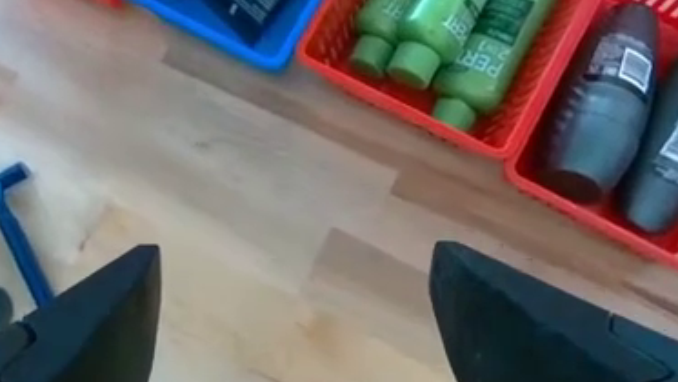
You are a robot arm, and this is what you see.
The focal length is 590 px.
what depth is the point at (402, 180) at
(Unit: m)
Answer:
The camera is 0.338 meters from the point at (402, 180).
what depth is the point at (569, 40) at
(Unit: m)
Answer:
The camera is 0.290 meters from the point at (569, 40).
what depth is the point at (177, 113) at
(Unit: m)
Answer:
The camera is 0.341 meters from the point at (177, 113).
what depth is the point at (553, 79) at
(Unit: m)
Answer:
The camera is 0.287 meters from the point at (553, 79).
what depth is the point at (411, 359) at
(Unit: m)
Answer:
The camera is 0.322 meters from the point at (411, 359).
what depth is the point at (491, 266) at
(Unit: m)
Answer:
The camera is 0.097 meters from the point at (491, 266).
